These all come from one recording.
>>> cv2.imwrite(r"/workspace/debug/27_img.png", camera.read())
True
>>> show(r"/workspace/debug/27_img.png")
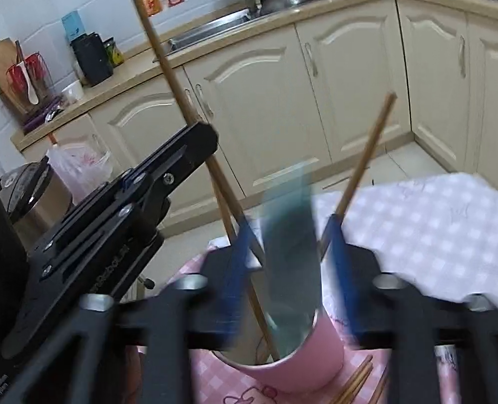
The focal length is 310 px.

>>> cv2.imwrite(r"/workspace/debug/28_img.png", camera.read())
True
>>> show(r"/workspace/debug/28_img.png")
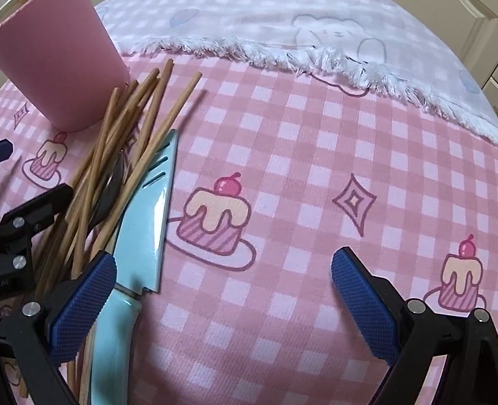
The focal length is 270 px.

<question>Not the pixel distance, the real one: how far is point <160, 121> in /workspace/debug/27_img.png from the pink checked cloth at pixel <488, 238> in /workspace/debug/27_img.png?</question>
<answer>approx. 111.2 centimetres</answer>
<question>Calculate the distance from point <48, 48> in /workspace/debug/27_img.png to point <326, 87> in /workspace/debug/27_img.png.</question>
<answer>approx. 135.9 centimetres</answer>
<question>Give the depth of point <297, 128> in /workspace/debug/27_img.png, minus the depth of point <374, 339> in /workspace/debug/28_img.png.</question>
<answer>114.9 centimetres</answer>
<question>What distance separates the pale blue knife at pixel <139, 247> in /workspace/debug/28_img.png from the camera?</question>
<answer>approx. 13.6 centimetres</answer>
